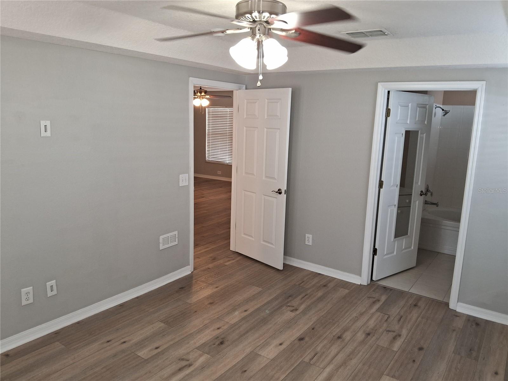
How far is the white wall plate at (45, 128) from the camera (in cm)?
277.5
